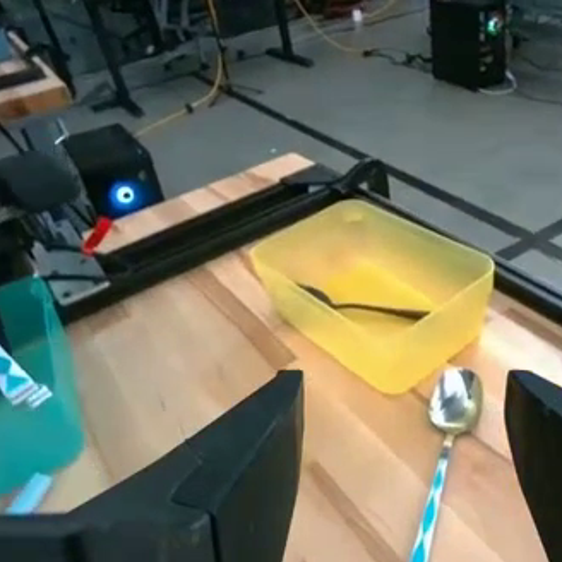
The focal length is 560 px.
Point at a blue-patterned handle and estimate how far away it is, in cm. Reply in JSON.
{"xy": [420, 556], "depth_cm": 31.4}
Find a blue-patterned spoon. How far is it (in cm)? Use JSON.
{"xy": [458, 391], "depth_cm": 39.5}
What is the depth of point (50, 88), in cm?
129.6
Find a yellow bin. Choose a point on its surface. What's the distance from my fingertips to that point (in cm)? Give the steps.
Where the fingertips would meet: at (419, 400), depth ≈ 10.9 cm
Yellow bin: at (370, 257), depth ≈ 56.3 cm
Forward = object depth − fingertip depth = 56.3 − 10.9 = 45.4 cm
Right of the fingertips ≈ -0.5 cm
Down from the fingertips ≈ -6.6 cm
Total distance = √(forward² + right² + down²) = √(45.4² + (-0.5)² + (-6.6)²) = 45.9 cm
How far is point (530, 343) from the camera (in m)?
0.45
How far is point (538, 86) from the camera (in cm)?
331.4
